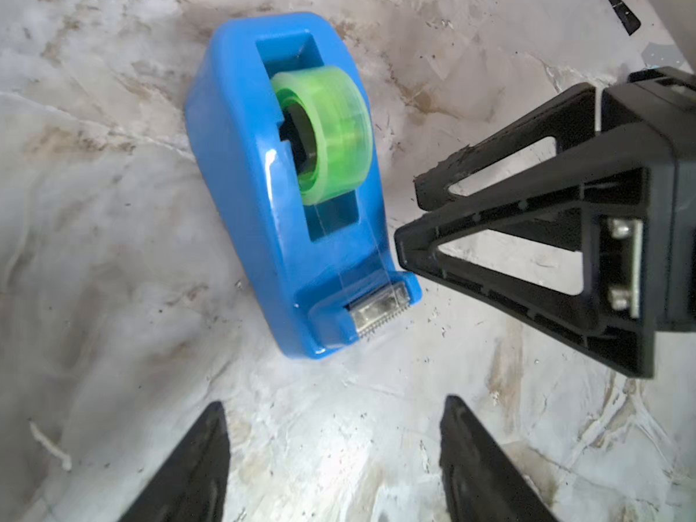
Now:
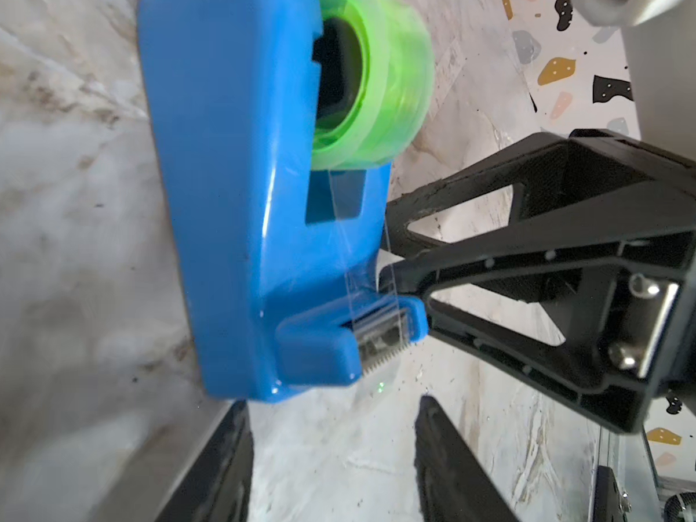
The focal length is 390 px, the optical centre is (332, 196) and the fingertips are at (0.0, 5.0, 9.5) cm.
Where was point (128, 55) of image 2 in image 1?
[138, 103]
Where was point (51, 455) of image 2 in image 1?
[113, 351]
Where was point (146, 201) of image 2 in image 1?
[158, 197]
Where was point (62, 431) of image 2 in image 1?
[118, 339]
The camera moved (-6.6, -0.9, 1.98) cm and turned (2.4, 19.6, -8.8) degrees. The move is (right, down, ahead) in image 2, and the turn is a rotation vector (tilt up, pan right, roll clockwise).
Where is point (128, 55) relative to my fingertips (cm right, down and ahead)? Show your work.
Match in image 1: (138, 103)
Lens distortion: small
Corrected for the turn = (138, 103) rotated by (-2.4, -19.6, 8.8) degrees = (-45, 49)
Disparity in x = -45 − 128 = -173 px
Pixels from centre = -45 − 332 = -377 px
Depth = (focal length × move right − pixels from centre × move ahead) / disparity = (390 × (-6.6) − (-377) × 1.98) / (-173) = (-2574 − (-746.46)) / (-173) = -1827.54 / (-173) = 10.6 cm
Right of the camera ≈ -5.6 cm
Down from the camera ≈ -3.6 cm
Offset = (right, down, depth) − fingertips = (-5.6, -3.6, 10.6) − (0.0, 5.0, 9.5) = (-5.6, -8.6, 1.1) cm
Would closing now pinch that exact spot? no
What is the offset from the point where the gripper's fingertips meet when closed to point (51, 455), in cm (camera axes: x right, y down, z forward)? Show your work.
Match in image 1: (113, 351)
Lens distortion: small
Corrected for the turn = (113, 351) rotated by (-2.4, -19.6, 8.8) degrees = (-158, 367)
Disparity in x = -158 − 51 = -209 px
Pixels from centre = -158 − 332 = -490 px
Depth = (focal length × move right − pixels from centre × move ahead) / disparity = (390 × (-6.6) − (-490) × 1.98) / (-209) = (-2574 − (-970.2)) / (-209) = -1603.8 / (-209) = 7.7 cm
Right of the camera ≈ -5.5 cm
Down from the camera ≈ 4.7 cm
Offset = (right, down, depth) − fingertips = (-5.5, 4.7, 7.7) − (0.0, 5.0, 9.5) = (-5.5, -0.3, -1.8) cm
Would closing now pinch that exact spot? no
